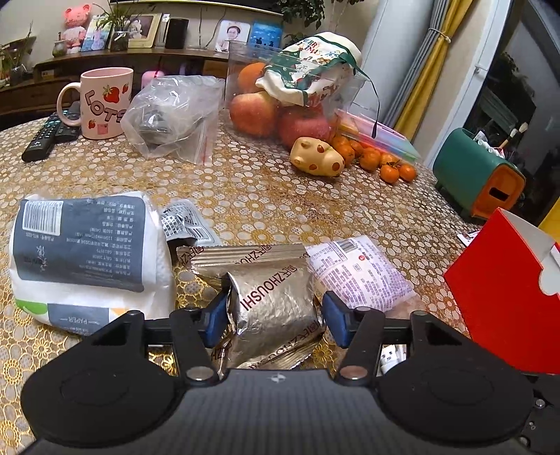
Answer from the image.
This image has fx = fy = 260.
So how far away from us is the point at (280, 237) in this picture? 24.3 cm
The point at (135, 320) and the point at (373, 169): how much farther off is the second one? 33.7 cm
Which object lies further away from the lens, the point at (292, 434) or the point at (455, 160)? the point at (455, 160)
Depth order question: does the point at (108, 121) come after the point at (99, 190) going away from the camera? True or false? true
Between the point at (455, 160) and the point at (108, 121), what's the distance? 58.7 cm
